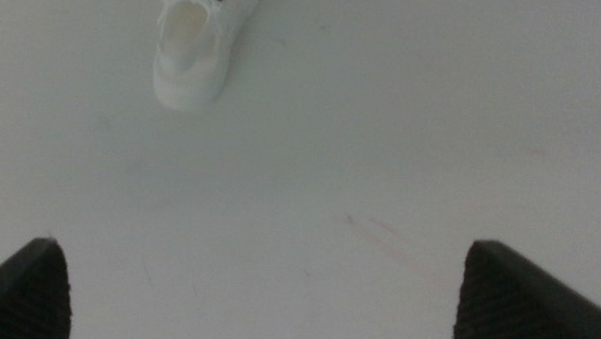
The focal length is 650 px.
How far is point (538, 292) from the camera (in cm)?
9.3
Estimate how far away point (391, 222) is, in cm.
37.7
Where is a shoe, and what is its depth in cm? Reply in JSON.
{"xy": [209, 0], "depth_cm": 40.3}
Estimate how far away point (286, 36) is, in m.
0.445
